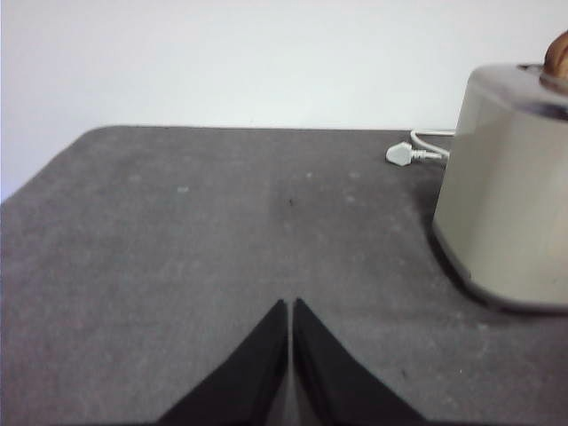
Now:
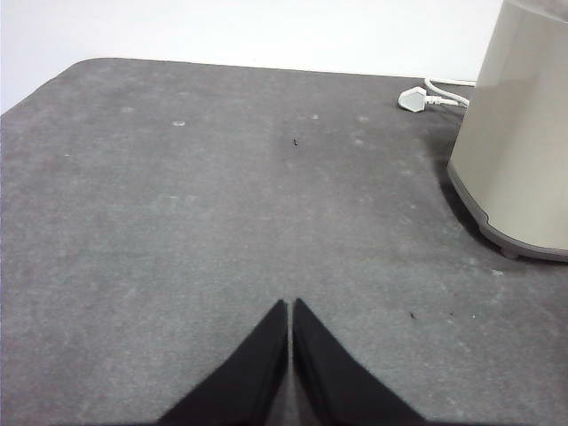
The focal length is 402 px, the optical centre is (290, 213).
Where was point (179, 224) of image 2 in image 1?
[185, 291]
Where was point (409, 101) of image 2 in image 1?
[396, 156]
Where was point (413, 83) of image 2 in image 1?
[399, 137]
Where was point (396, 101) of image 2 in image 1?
[384, 156]
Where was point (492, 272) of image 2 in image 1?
[477, 325]
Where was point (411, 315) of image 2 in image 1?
[403, 372]
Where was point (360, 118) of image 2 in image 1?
[352, 174]
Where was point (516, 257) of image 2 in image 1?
[499, 310]
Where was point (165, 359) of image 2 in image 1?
out of view
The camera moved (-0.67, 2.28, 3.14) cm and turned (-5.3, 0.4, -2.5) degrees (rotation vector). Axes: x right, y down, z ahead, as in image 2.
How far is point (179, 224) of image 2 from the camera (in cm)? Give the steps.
In image 1: (185, 291)
Lens distortion: small
With the camera's turn undone = (185, 291) rotated by (5.3, -0.4, 2.5) degrees = (181, 248)
Shift in y = 248 - 224 = 24 px
Pixels from centre = 248 - 213 = 35 px
Depth = (focal length * move down - pixels from centre * move ahead) / shift = (402 * 2.28 - 35 * 3.14) / 24 = (916.56 - 109.9) / 24 = 806.66 / 24 = 33.6 cm
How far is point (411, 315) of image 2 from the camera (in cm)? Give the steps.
In image 1: (403, 372)
Lens distortion: small
With the camera's turn undone = (403, 372) rotated by (5.3, -0.4, 2.5) degrees = (390, 335)
Shift in x = 390 - 411 = -21 px
Pixels from centre = 390 - 290 = 100 px
Depth = (focal length * move right - pixels from centre * move ahead) / shift = (402 * (-0.67) - 100 * 3.14) / (-21) = (-269.34 - 314) / (-21) = -583.34 / (-21) = 27.8 cm
